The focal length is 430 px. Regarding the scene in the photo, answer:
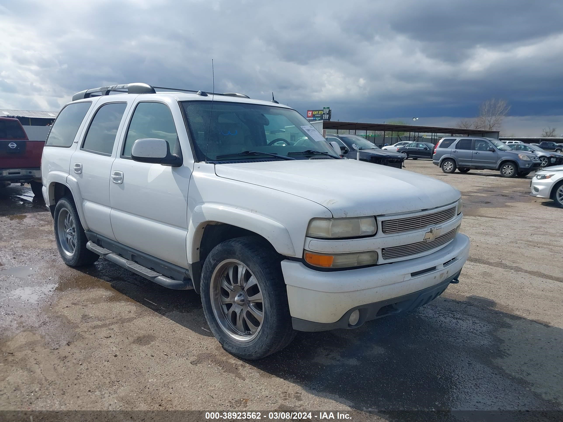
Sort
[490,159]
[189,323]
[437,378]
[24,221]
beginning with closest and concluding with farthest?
[437,378], [189,323], [24,221], [490,159]

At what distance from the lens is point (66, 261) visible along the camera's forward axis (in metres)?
5.21

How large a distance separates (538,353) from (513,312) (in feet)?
2.73

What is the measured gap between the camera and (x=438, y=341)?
11.3ft

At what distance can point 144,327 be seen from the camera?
3.57 metres

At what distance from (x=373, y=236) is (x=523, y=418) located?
1.37m

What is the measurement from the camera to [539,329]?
371 cm

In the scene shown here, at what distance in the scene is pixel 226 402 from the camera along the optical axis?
8.44 feet

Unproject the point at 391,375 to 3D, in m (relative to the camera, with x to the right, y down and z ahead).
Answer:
(0.75, 1.12, 2.92)

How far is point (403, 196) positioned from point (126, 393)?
2163 mm

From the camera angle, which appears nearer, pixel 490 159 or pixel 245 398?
pixel 245 398

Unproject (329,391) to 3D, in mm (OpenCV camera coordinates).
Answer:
(303, 1146, 2711)

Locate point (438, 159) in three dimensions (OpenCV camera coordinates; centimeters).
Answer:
(780, -257, 2119)

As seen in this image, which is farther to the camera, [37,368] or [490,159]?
[490,159]

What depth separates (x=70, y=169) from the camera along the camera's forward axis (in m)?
4.73

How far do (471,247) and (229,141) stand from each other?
4461 millimetres

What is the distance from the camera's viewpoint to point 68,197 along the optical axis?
5.06 m

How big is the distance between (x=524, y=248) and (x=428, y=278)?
4533 mm

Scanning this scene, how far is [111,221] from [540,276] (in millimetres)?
4894

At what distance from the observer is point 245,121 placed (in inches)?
149

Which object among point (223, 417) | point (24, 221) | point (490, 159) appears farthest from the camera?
point (490, 159)

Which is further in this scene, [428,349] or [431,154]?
[431,154]

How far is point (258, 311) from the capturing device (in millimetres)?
2955
